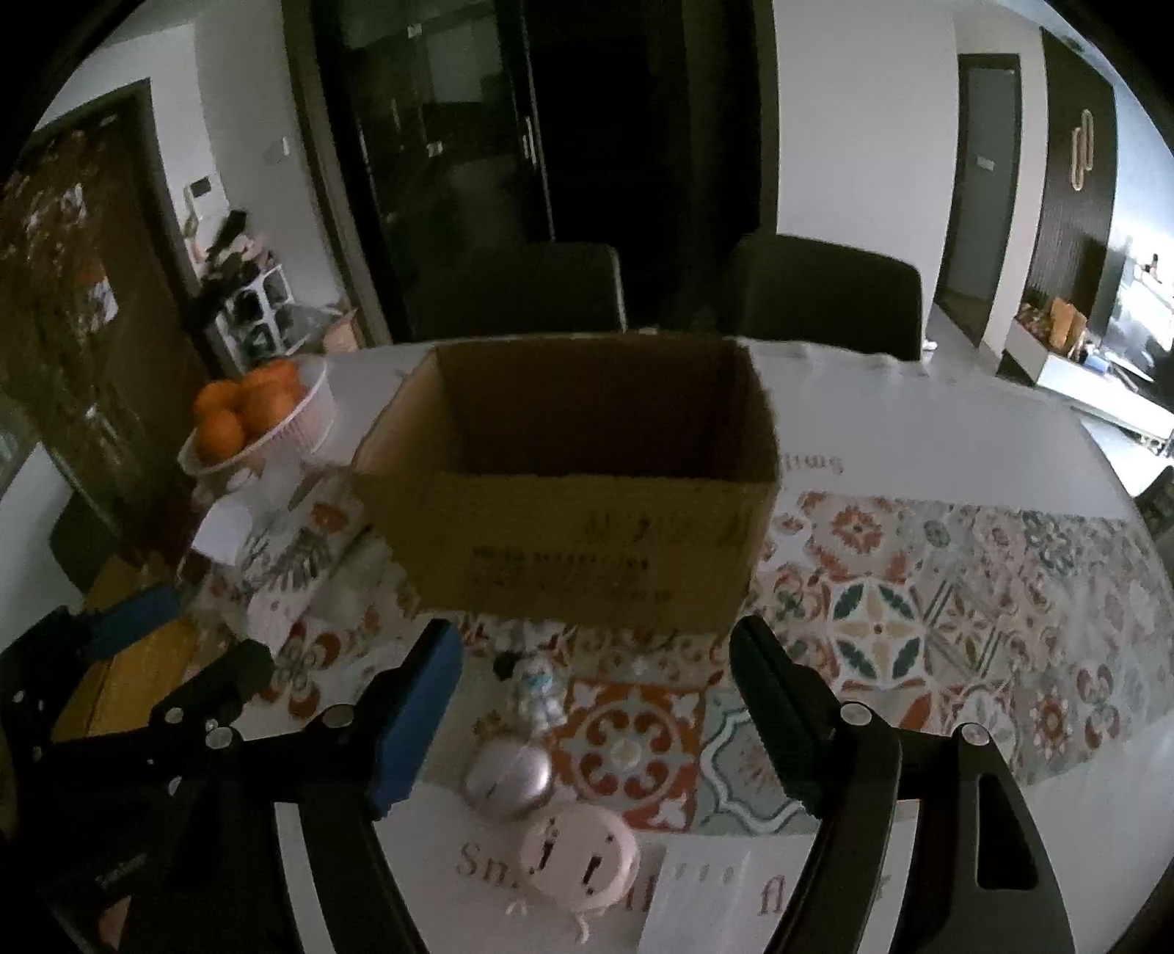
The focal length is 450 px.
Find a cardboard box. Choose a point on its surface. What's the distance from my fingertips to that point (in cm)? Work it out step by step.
Where the fingertips would meet: pixel (597, 630), depth: about 12.9 cm
Cardboard box: pixel (593, 481), depth: about 20.3 cm
Forward = object depth - fingertip depth = 20.3 - 12.9 = 7.4 cm
Right of the fingertips: about -0.2 cm
Down from the fingertips: about -4.7 cm
Straight-line distance = sqrt(forward^2 + right^2 + down^2) = sqrt(7.4^2 + (-0.2)^2 + (-4.7)^2) = 8.8 cm
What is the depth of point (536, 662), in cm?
27.9
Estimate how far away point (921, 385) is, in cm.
49.1
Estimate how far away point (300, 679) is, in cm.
29.9
